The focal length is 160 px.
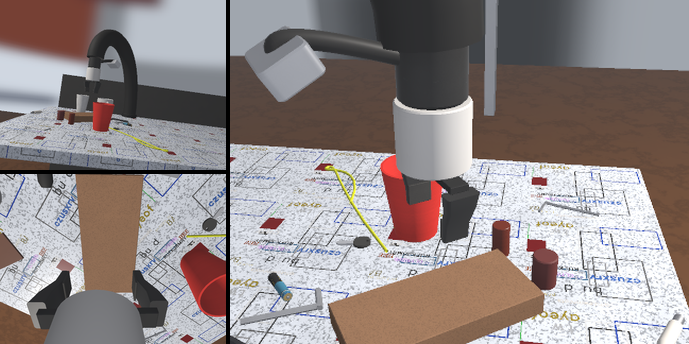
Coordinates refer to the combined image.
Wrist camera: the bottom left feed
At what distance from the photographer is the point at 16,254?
0.920ft

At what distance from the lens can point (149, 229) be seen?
0.27 metres

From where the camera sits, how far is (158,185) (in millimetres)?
236

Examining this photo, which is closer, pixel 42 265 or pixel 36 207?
pixel 36 207

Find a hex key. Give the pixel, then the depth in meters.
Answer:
[157,333], 0.389 meters

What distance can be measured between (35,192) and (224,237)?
313 mm

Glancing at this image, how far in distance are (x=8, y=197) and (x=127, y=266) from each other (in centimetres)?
20.8

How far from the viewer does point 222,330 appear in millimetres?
391

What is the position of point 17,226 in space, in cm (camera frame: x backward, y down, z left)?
(-26.1, -5.2, 15.4)

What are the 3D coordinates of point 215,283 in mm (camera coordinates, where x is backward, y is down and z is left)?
(-273, 40, -173)

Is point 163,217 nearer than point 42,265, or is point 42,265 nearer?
point 163,217

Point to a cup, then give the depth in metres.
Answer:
(203, 275), 0.222 metres

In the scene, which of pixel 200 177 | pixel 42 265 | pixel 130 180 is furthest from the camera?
pixel 42 265

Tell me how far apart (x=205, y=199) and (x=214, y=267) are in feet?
0.34

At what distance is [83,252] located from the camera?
257 millimetres

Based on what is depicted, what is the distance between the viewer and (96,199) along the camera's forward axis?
0.22 metres

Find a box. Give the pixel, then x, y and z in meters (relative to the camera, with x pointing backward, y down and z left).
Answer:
[109, 229], at (-0.239, -0.044, 0.005)

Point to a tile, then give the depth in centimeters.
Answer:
(8,252), 27.8 centimeters

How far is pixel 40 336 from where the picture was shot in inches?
68.94

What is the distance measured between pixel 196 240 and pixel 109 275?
0.526ft

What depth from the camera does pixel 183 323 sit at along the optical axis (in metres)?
0.38
